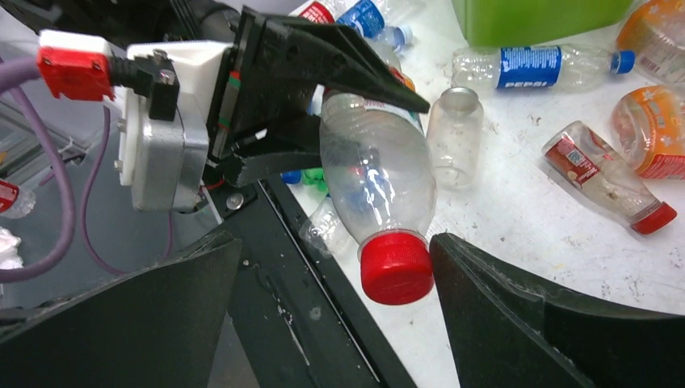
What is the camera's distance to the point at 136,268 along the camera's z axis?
0.578 meters

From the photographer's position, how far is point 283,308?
48.4 centimetres

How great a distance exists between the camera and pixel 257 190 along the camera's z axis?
577mm

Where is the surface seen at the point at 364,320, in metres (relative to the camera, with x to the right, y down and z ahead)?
(0.032, 0.164, 0.453)

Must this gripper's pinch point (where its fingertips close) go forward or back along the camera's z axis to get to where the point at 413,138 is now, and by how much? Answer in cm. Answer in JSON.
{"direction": "forward", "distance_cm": 4.7}

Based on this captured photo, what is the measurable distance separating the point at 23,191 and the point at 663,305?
3.442 feet

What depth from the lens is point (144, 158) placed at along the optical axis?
5.05 inches

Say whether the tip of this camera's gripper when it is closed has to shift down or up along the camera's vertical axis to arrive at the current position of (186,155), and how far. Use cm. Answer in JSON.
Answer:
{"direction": "up", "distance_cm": 3.3}

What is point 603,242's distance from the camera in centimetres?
41.5

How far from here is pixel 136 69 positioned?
0.411 ft

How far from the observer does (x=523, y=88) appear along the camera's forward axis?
525 mm

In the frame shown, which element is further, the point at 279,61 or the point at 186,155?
the point at 279,61

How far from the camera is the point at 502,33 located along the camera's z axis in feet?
1.737

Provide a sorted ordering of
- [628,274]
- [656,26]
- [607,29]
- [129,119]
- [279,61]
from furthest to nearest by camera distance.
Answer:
[607,29] > [656,26] > [628,274] > [279,61] > [129,119]

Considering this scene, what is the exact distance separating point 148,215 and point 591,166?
67.1cm

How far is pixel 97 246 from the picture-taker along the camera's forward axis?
618mm

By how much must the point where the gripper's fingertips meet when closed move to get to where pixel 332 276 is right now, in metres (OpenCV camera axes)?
(-0.008, 0.098, 0.339)

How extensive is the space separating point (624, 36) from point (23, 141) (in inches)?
46.35

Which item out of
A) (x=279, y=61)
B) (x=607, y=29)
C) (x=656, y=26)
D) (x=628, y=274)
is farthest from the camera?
(x=607, y=29)

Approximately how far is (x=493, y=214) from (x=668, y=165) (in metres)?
0.189

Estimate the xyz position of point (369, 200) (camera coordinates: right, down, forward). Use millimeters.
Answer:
(14, 3, 170)

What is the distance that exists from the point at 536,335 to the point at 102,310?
0.281 feet

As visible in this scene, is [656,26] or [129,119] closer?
[129,119]

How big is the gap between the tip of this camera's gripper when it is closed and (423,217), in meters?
0.048

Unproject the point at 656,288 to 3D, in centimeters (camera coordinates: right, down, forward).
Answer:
(35.0, 10.6, 38.3)

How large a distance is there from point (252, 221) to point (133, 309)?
1.614 ft

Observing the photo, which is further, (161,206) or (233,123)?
(233,123)
